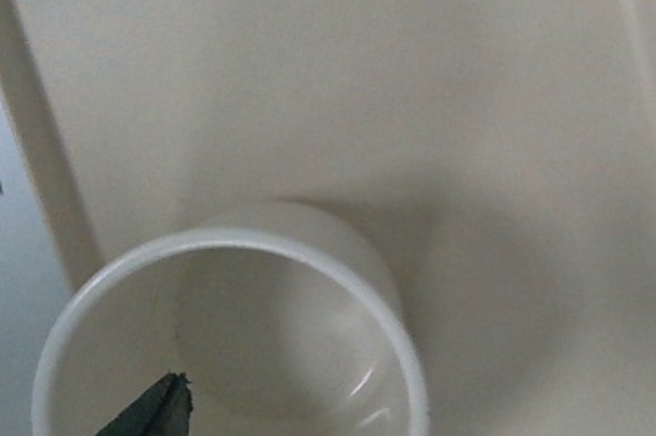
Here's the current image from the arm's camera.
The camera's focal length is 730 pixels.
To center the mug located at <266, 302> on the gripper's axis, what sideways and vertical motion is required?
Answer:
5.4 cm left; 8.0 cm down
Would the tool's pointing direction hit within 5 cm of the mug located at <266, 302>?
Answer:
no
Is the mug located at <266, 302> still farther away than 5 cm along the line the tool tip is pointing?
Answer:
yes
